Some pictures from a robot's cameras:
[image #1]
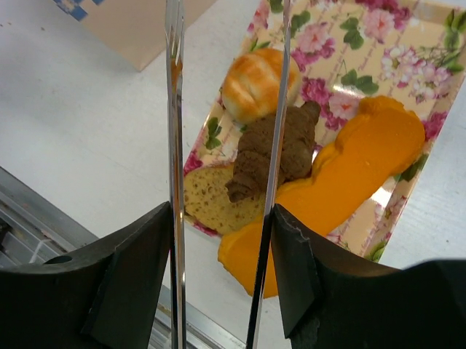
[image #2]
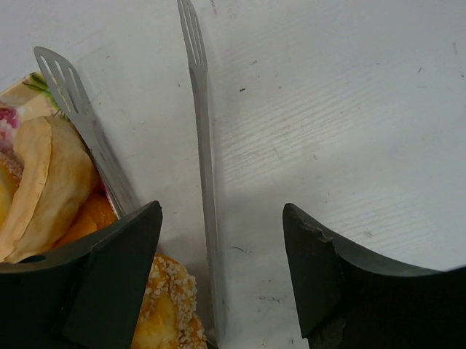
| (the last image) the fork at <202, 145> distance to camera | 9 in. |
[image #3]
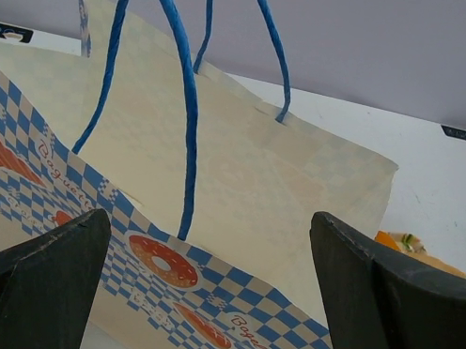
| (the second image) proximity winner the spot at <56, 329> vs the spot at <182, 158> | The spot at <56, 329>. |
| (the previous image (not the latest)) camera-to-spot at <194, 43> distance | 9 in. |
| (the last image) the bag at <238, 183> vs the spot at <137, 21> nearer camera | The spot at <137, 21>. |
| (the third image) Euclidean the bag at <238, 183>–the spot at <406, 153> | 21 in. |
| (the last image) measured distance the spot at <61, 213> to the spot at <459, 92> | 33 in. |
